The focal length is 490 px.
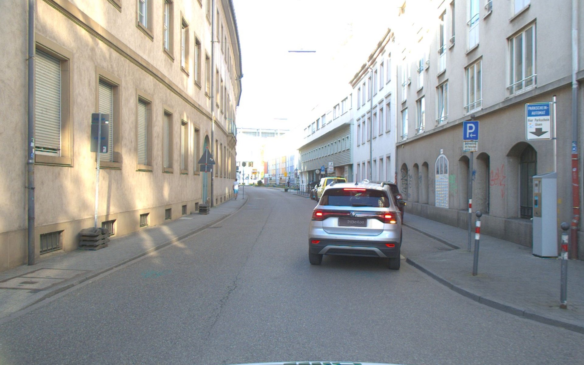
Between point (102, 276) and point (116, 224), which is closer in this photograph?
point (102, 276)

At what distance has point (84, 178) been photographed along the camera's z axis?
11.4 m

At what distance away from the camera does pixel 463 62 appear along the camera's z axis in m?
16.8

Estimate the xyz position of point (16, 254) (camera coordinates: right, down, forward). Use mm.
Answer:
(-4973, 1270, 8725)

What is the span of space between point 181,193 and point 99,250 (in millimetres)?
10426

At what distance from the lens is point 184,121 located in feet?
73.0

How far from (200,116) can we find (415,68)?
10951mm

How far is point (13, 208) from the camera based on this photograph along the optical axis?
340 inches

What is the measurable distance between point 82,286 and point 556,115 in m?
9.53

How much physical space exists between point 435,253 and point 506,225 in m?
3.66

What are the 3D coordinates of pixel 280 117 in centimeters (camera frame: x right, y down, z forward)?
(-183, -676, 5610)

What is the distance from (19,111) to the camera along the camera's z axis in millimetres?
8809

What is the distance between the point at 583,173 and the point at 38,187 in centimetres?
1067

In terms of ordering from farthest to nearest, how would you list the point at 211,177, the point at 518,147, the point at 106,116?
the point at 211,177
the point at 518,147
the point at 106,116

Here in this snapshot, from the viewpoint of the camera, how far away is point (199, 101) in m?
25.1

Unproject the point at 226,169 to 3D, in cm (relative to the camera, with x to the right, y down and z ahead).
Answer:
(-537, -75, 3744)

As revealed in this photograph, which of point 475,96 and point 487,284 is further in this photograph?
point 475,96

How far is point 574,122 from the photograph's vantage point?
997cm

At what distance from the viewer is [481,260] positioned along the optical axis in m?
9.45

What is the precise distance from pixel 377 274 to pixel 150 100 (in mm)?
11033

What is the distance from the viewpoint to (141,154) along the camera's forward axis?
15985 mm

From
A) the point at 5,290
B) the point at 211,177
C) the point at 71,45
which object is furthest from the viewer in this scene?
the point at 211,177

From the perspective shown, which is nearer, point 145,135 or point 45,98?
point 45,98
